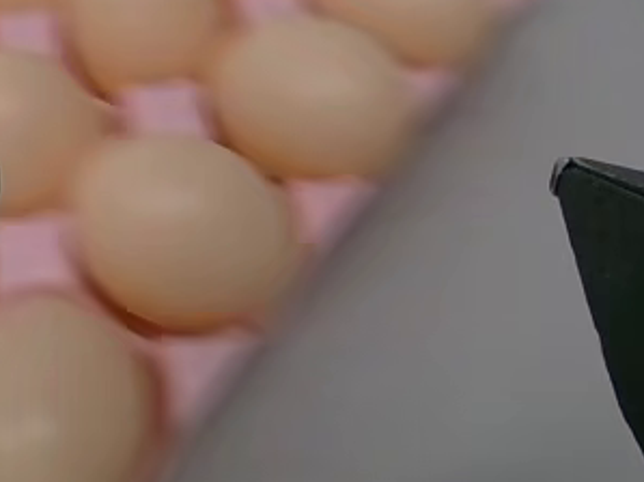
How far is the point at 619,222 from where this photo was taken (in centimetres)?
9.7

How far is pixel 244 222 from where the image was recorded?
0.164 m

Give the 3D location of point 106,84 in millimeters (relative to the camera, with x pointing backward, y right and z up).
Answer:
(-192, -50, 36)

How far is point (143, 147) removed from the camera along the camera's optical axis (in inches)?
6.35

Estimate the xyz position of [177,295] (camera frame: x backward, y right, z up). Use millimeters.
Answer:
(-159, -27, -10)

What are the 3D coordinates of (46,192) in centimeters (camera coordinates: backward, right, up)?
(-17.0, -5.7, 1.0)

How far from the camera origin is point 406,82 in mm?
196

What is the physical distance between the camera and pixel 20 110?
16.8cm

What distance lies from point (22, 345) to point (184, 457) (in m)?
0.042

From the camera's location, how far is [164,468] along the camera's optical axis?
6.63 inches

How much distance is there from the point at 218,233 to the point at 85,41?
2.53 inches

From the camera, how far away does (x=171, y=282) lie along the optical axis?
0.517ft

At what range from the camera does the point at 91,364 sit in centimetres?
14.9

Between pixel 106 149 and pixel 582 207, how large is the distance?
0.095m

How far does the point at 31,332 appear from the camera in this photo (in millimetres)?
151
